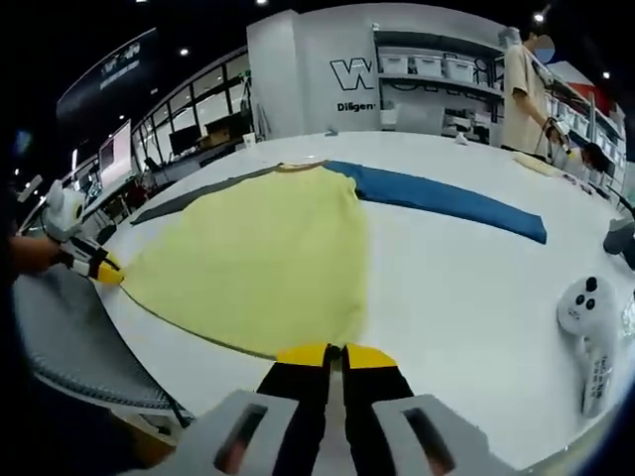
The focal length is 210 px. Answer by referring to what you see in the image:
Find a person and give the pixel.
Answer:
(523, 89)

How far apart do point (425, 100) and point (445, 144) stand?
6.541 ft

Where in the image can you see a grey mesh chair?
(69, 337)

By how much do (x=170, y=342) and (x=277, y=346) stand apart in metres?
0.105

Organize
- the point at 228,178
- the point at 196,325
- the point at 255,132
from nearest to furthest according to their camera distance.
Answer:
the point at 196,325 → the point at 228,178 → the point at 255,132

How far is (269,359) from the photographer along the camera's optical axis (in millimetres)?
122

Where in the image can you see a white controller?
(587, 327)

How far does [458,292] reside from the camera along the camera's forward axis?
0.147 metres

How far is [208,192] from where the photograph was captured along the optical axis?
425mm

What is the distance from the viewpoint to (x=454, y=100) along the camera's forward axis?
1753 millimetres

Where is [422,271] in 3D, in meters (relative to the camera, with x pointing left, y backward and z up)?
(-0.082, -0.172, -0.020)

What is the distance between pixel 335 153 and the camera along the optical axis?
1.861 feet

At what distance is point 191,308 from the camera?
158mm

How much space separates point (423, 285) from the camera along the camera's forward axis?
0.160 m

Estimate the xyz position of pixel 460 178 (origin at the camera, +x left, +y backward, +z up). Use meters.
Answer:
(-0.266, -0.349, 0.143)

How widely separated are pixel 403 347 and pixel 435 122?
1.919 m

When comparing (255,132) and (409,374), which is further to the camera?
(255,132)

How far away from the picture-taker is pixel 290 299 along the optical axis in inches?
6.31

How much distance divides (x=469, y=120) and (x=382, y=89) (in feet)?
3.653

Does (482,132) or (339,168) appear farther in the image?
(482,132)

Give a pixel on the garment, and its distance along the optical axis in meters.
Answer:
(258, 258), 0.207 meters
